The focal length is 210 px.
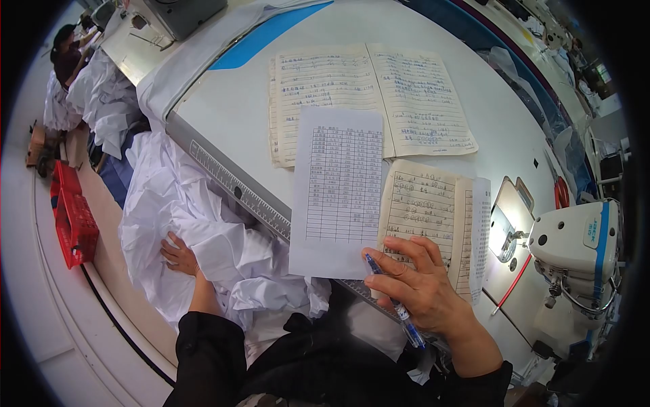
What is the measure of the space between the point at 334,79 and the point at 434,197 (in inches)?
7.98

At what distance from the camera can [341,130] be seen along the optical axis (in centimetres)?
23.9

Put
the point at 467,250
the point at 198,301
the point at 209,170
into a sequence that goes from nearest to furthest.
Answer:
the point at 467,250 < the point at 209,170 < the point at 198,301

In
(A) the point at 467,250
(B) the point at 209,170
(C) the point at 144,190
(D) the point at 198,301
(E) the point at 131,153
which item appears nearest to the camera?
(A) the point at 467,250

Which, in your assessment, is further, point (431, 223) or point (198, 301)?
point (198, 301)

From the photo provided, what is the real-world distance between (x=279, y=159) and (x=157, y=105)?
0.28 meters

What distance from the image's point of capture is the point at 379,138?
0.781 feet

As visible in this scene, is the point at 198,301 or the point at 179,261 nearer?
the point at 198,301

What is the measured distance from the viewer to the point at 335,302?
17.10 inches

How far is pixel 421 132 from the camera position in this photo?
236mm

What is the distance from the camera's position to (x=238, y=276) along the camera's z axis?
0.39 meters

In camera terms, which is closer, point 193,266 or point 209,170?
point 209,170

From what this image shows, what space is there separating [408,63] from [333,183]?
232 millimetres

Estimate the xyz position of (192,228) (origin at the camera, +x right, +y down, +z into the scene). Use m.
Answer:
(-0.241, 0.037, 0.353)

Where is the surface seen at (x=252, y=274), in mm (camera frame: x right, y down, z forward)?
(-136, 137, 414)

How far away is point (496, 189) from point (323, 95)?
296 millimetres

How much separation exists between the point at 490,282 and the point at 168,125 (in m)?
0.58

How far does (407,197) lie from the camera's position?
23.8 centimetres

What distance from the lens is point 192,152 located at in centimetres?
26.3

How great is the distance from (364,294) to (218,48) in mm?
464

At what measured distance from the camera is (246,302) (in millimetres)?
343

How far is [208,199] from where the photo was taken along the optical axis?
38.1cm

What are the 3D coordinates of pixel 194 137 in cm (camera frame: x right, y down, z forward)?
(-17.6, -10.4, 25.1)
